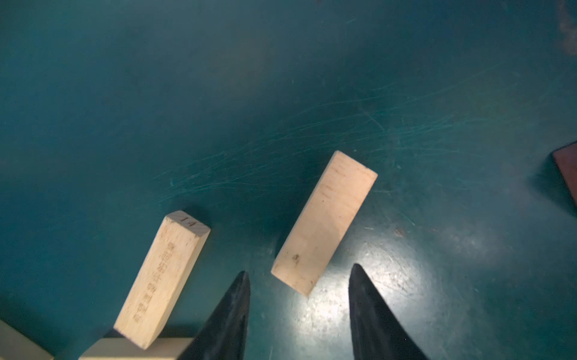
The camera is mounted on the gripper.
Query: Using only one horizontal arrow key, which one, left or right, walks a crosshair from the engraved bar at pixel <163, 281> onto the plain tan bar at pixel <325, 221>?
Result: right
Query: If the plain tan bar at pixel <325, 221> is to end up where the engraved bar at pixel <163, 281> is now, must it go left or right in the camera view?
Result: left
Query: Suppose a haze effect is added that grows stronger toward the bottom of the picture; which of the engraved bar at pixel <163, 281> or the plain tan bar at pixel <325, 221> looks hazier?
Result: the engraved bar
